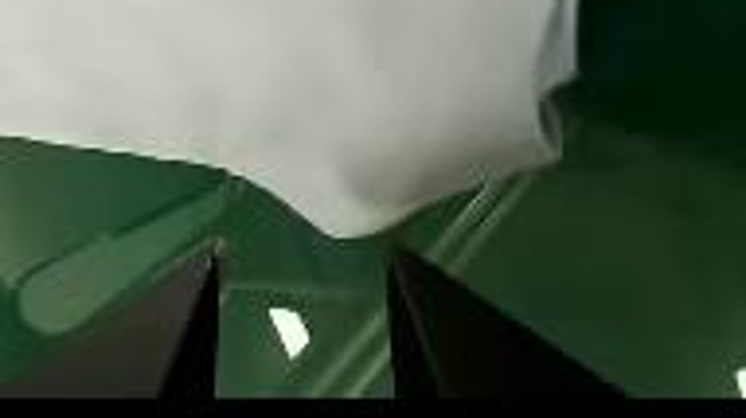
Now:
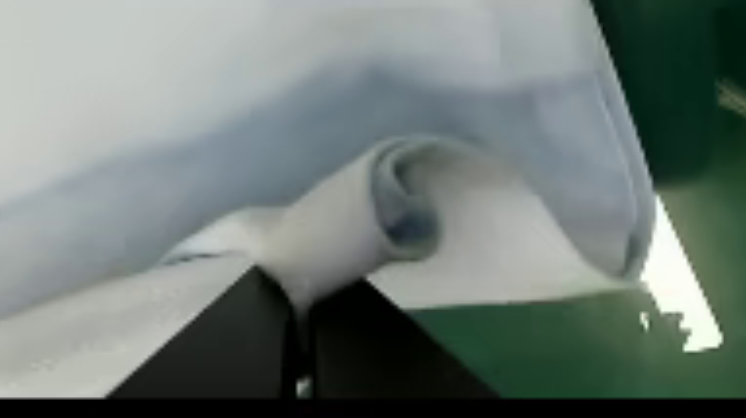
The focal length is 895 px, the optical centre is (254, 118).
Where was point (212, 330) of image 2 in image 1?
on the gripper
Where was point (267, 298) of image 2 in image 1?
on the gripper
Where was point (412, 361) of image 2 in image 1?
on the gripper
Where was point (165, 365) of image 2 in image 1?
on the gripper
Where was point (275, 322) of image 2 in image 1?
on the gripper
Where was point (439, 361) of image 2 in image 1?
on the gripper
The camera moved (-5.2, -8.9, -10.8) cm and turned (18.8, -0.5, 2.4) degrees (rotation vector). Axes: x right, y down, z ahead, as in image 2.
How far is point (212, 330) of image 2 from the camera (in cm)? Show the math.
Same point in image 1: it moves with the camera, so can't triangulate
Depth by eye ≈ 12.6 cm
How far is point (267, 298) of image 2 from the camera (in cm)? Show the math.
Same point in image 1: it moves with the camera, so can't triangulate
Depth by eye ≈ 13.6 cm
